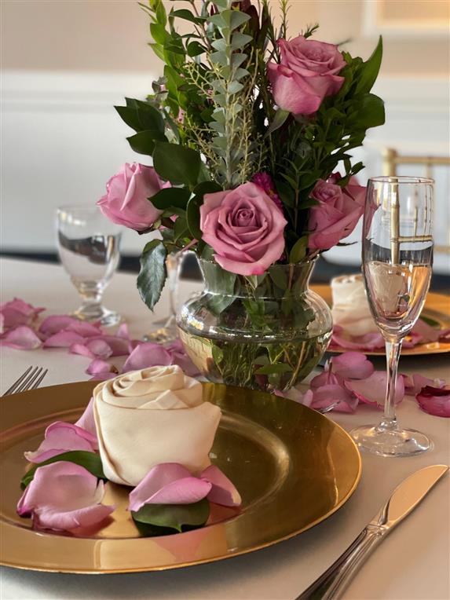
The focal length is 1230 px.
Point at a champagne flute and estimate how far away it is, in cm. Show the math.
Location: (396, 290)
Endpoints: (389, 455), (400, 177)
Span in pixels = √((400 − 389)² + (455 − 177)²) = 278 px
Actual span ≈ 23.3 cm
Depth = focal length × actual span / span in pixels = 1230 × 23.3 / 278 = 103.1 cm
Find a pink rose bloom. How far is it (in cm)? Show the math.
Location: (243, 228)
Endpoints: (221, 192), (266, 268)
Span in pixels = √((266 − 221)² + (268 − 192)²) = 88 px
Actual span ≈ 7.4 cm
Depth = focal length × actual span / span in pixels = 1230 × 7.4 / 88 = 103.4 cm
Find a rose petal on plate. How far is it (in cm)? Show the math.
Location: (64, 498)
Endpoints: (21, 497), (114, 507)
Span in pixels = √((114 − 21)² + (507 − 497)²) = 94 px
Actual span ≈ 6.8 cm
Depth = focal length × actual span / span in pixels = 1230 × 6.8 / 94 = 89.0 cm
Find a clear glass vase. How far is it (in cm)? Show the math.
Location: (256, 327)
Endpoints: (179, 328), (331, 325)
Span in pixels = √((331 − 179)² + (328 − 325)²) = 152 px
Actual span ≈ 14.0 cm
Depth = focal length × actual span / span in pixels = 1230 × 14.0 / 152 = 113.3 cm
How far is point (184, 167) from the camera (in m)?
1.08
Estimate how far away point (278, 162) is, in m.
1.10
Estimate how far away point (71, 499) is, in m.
0.91
